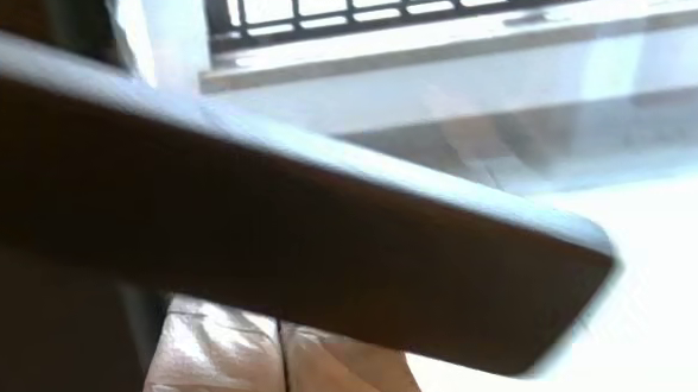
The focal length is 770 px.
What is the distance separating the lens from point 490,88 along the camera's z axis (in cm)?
196.9

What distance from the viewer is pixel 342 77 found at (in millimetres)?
1885

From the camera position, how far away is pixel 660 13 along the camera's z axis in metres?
2.043

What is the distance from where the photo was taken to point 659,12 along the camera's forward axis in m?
2.049

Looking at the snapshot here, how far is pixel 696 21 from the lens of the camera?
6.609 ft

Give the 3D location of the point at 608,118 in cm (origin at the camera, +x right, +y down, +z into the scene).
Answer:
(60.6, -18.2, 207.3)

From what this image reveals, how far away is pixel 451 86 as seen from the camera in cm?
197.0

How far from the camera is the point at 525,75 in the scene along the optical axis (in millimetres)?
1995

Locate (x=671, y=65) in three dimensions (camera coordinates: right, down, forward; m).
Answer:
(0.723, -0.295, 2.018)

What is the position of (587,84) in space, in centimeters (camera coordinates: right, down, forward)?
(53.7, -25.5, 200.2)

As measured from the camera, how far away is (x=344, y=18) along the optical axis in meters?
1.939

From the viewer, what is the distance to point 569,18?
2.021 metres
